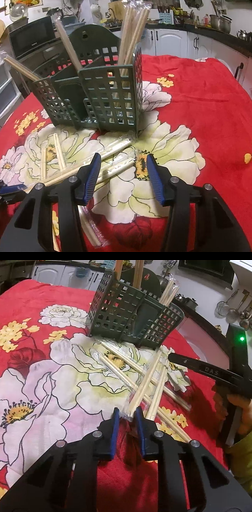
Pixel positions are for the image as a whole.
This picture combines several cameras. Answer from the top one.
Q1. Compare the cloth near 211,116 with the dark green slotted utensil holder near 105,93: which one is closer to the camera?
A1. The dark green slotted utensil holder, it seems.

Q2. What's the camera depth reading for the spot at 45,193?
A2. 6cm from the camera.

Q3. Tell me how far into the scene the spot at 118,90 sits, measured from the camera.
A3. About 13cm.

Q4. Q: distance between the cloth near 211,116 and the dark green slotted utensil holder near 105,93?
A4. Roughly 18cm in a straight line.

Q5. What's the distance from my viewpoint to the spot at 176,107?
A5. Estimated at 20cm.

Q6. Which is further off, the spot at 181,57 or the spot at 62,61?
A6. The farther one is the spot at 181,57.

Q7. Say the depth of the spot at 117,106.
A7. Its depth is about 15cm.

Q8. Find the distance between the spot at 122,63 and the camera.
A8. 15cm.

